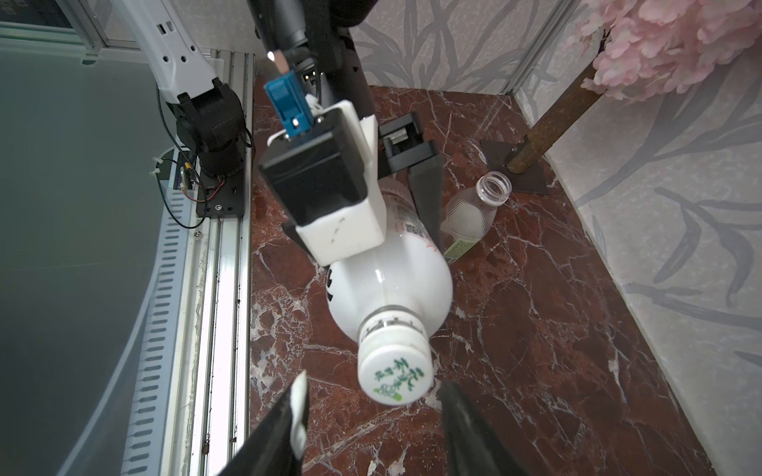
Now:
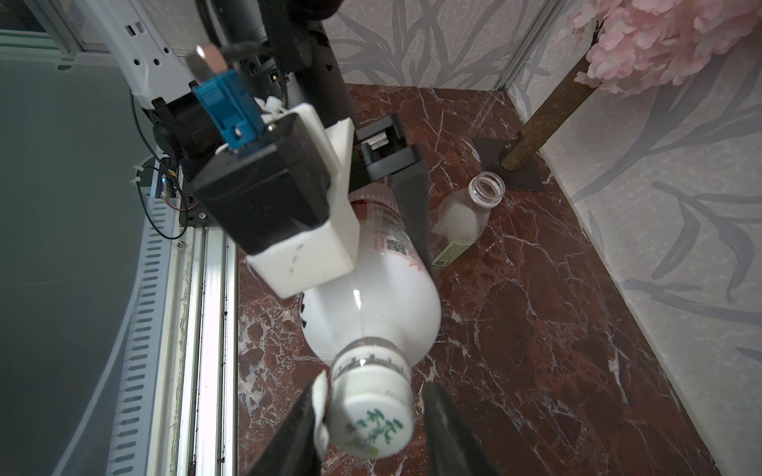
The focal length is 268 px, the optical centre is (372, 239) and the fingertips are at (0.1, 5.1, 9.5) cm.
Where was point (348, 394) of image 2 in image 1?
[377, 346]
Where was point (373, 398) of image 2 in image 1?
[399, 349]
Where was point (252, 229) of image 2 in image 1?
[305, 203]
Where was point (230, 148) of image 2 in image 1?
[286, 136]
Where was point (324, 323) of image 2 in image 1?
[350, 296]
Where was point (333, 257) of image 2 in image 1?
[369, 230]
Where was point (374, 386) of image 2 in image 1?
[399, 340]
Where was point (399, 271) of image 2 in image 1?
[417, 251]
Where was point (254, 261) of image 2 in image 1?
[302, 231]
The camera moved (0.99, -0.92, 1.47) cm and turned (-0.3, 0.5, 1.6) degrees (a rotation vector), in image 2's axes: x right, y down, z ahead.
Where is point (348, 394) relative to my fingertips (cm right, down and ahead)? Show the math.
In image 1: (377, 346)
Lens distortion: small
Without the rotation = (377, 346) rotated by (0.3, -0.5, -1.6) degrees = (378, 344)
Shift in y = 344 − 394 = -50 px
Pixels from centre = 344 − 239 = 105 px
Depth = (focal length × move down − pixels from centre × move ahead) ÷ shift = (268 × (-0.92) − 105 × 1.47) ÷ (-50) = (-246.56 − 154.35) ÷ (-50) = -400.91 ÷ (-50) = 8.0 cm
Right of the camera ≈ -0.7 cm
Down from the camera ≈ 4.3 cm
Offset = (right, down, depth) − fingertips = (-0.7, 4.3, 8.0) − (0.1, 5.1, 9.5) = (-0.8, -0.8, -1.5) cm
Is that point where the fingertips would close? maybe
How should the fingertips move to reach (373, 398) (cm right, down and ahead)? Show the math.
In image 1: (399, 349)
Lens distortion: small
Without the rotation = (399, 349) rotated by (0.3, -0.5, -1.6) degrees = (400, 347)
Shift in y = 347 − 398 = -51 px
Pixels from centre = 347 − 239 = 108 px
Depth = (focal length × move down − pixels from centre × move ahead) ÷ shift = (268 × (-0.92) − 108 × 1.47) ÷ (-51) = (-246.56 − 158.76) ÷ (-51) = -405.32 ÷ (-51) = 7.9 cm
Right of the camera ≈ 0.0 cm
Down from the camera ≈ 4.4 cm
Offset = (right, down, depth) − fingertips = (0.0, 4.4, 7.9) − (0.1, 5.1, 9.5) = (-0.1, -0.7, -1.6) cm
Is that point where the fingertips would close? maybe
